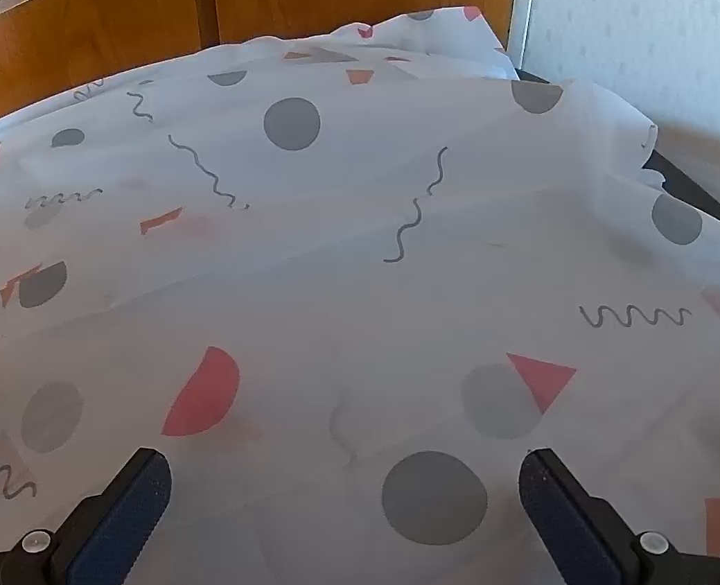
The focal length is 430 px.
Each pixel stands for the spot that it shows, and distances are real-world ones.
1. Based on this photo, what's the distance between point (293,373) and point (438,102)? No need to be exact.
159 millimetres
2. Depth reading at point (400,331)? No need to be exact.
156 millimetres
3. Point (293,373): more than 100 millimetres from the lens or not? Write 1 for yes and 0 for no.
1
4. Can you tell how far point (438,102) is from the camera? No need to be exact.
209 millimetres
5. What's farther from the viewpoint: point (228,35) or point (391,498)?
point (228,35)
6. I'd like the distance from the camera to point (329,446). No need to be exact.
123 millimetres
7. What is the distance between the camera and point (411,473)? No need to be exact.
117 millimetres
